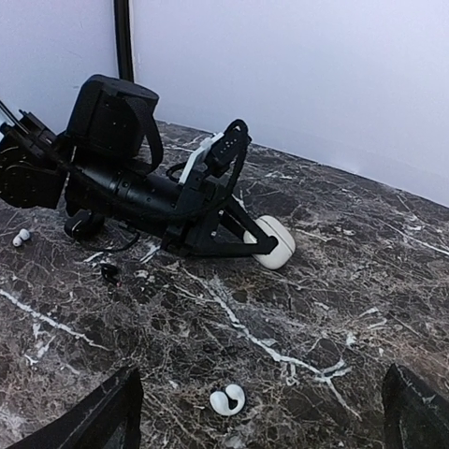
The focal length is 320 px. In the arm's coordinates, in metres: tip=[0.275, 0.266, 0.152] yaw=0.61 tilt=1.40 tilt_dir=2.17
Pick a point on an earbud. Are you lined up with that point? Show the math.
Earbud: at (219, 401)
Spot straight below the gripper: below the picture
Error right in the picture ≈ -0.025 m
Error up in the picture ≈ 0.052 m
Picture right, in the arm's axes = (cos(yaw), sin(yaw)) = (cos(0.61), sin(0.61)) = (0.820, 0.573)
Picture up, in the arm's axes = (-sin(yaw), cos(yaw)) = (-0.573, 0.820)
Move = error right × picture right + error up × picture up = -0.025 × (0.820, 0.573) + 0.052 × (-0.573, 0.820) = (-0.050, 0.028) m
Target = tip + move = (0.275, 0.266) + (-0.050, 0.028) = (0.225, 0.294) m
Distance to move = √((-0.050)² + 0.028²) = 0.057 m
Lined up (within 0.02 m)? 0.057 ≥ 0.02, so no
